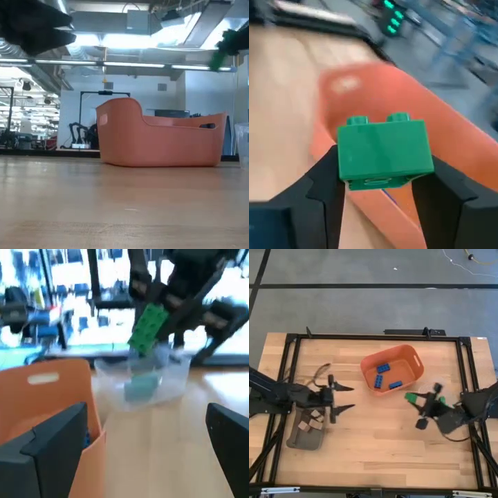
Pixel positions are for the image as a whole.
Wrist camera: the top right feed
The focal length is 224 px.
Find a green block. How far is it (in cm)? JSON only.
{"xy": [386, 152], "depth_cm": 7.7}
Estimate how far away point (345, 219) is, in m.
0.285
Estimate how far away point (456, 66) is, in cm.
346.6
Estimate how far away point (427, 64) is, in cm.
327.7
